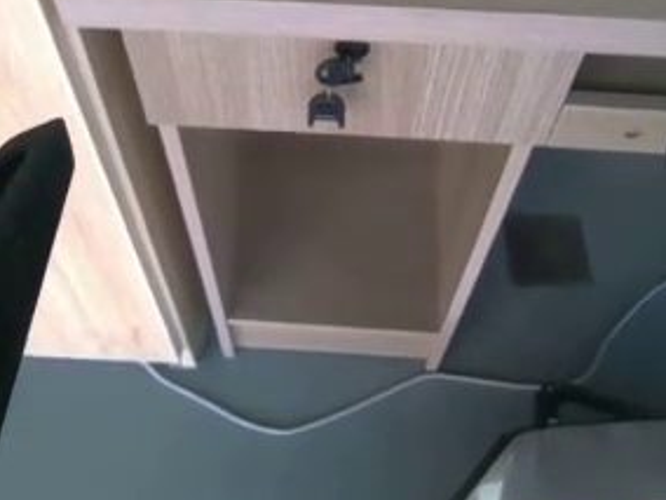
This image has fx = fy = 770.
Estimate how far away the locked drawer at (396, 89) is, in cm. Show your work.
True size ≈ 28.4 cm
Opposite edges: (135, 76), (561, 98)
Size in the image = √((561 - 135)² + (98 - 76)²) = 427 px
Distance = focal length × true size / size in the image = 770 × 28.4 / 427 = 51.2 cm
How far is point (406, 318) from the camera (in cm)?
96.1
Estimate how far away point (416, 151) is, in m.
1.085
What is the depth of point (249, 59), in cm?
49.2
